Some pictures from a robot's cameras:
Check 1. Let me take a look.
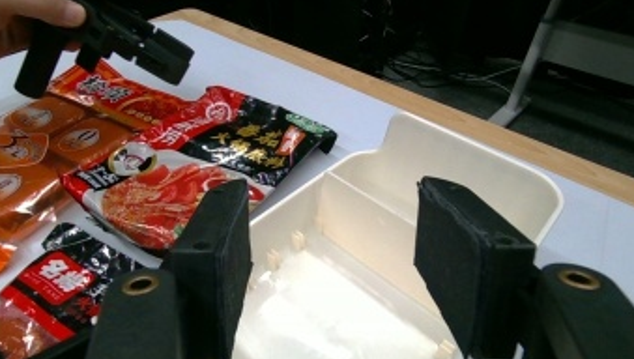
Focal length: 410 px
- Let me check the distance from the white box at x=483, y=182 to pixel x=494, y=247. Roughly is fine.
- 22cm
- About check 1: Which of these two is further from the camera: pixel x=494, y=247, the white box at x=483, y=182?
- the white box at x=483, y=182
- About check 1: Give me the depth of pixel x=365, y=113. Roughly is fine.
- 46cm
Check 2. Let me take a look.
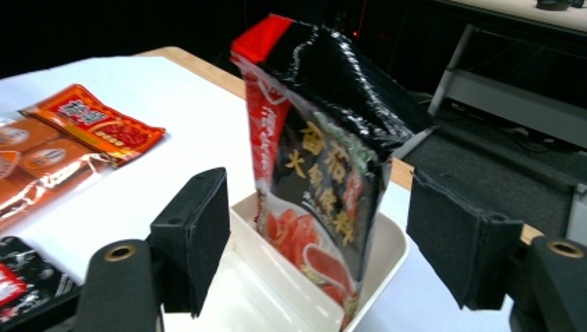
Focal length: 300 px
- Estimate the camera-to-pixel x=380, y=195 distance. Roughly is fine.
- 12cm
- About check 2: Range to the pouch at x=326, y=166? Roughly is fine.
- 17cm
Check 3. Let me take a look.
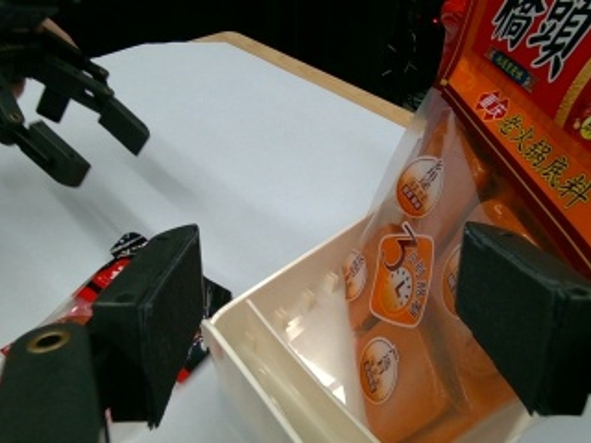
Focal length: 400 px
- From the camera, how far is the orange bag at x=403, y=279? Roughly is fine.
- 22cm
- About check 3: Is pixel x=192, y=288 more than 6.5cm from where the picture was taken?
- yes
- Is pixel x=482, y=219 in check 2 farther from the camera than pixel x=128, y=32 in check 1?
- no
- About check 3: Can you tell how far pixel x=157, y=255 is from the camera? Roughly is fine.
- 8cm
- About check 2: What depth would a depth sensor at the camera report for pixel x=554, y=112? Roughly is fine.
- 130cm
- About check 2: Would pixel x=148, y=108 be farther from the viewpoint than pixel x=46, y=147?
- yes
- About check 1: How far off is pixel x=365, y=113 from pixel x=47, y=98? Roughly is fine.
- 34cm
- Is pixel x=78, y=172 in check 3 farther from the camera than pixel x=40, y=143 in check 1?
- no
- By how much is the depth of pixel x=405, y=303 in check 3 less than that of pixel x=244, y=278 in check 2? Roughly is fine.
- 6cm
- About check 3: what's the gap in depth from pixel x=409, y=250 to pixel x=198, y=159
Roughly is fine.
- 20cm
